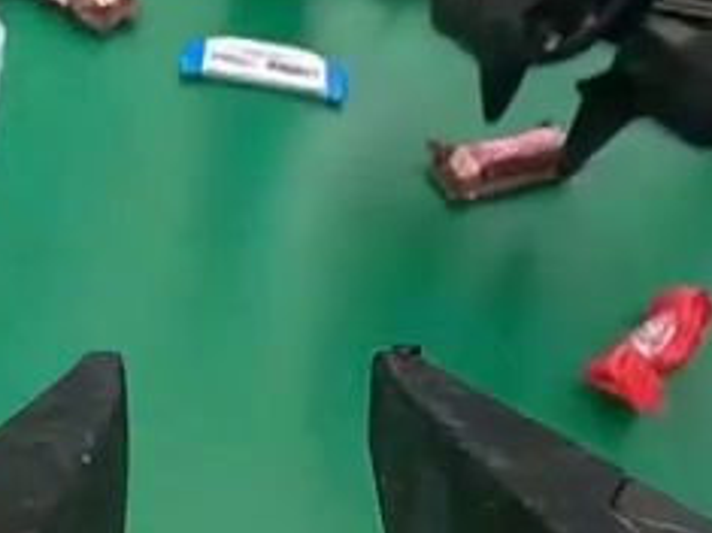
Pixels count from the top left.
What's the distance from my viewpoint to the spot at pixel (1, 189) (inches)? Return JSON.
Answer: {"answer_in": 17.1}
How much distance separates the camera from the spot at pixel (222, 222) (inches)? Return JSON.
Answer: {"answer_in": 17.9}
How far is the spot at pixel (107, 489) from me, looking through this camera (inches)? Return JSON.
Answer: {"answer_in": 3.4}
What's the camera depth reading for the spot at pixel (40, 498) (inches)? Return JSON.
Answer: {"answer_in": 2.7}
Between the spot at pixel (107, 489) and the spot at pixel (246, 13), how far is it (inches)? Return JSON.
Answer: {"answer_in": 21.0}
How far off is the spot at pixel (231, 110) from whoever took this picture (inches)? Return JSON.
Answer: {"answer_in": 20.3}
Pick the nearer of the spot at pixel (246, 13) and the spot at pixel (516, 301). Return JSON.
Answer: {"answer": "spot at pixel (516, 301)"}
